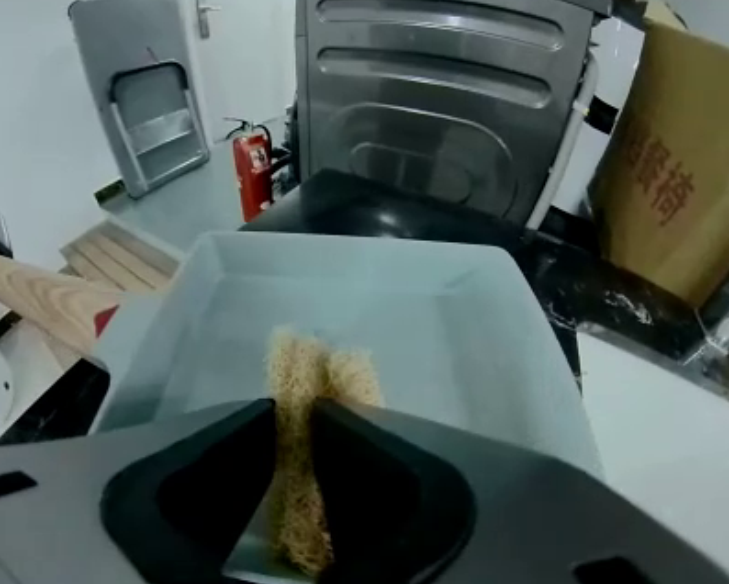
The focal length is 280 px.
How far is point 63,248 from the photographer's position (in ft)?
3.148

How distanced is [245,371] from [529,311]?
159 millimetres

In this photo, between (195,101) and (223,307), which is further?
(195,101)

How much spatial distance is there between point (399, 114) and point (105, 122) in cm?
150.2

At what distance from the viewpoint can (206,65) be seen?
142.0 cm

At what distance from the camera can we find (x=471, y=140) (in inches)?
18.24

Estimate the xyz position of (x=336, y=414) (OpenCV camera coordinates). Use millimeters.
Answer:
(-9, 45, 100)

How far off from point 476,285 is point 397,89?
1.443ft

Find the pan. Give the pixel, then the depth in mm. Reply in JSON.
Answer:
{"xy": [447, 311], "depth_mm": 187}

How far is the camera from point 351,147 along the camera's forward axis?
1.803ft

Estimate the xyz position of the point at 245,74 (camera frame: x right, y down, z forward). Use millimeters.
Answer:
(-942, -1889, 1801)

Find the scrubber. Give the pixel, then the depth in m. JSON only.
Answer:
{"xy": [303, 395], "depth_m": 0.117}

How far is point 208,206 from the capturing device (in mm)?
1251

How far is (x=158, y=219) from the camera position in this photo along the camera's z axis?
1.138m

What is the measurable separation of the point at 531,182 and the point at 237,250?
0.534 metres

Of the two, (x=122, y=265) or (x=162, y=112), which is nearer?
(x=122, y=265)

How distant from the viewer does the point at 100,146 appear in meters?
0.949

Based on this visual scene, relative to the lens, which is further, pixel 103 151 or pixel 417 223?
pixel 103 151

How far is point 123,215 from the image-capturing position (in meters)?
1.112
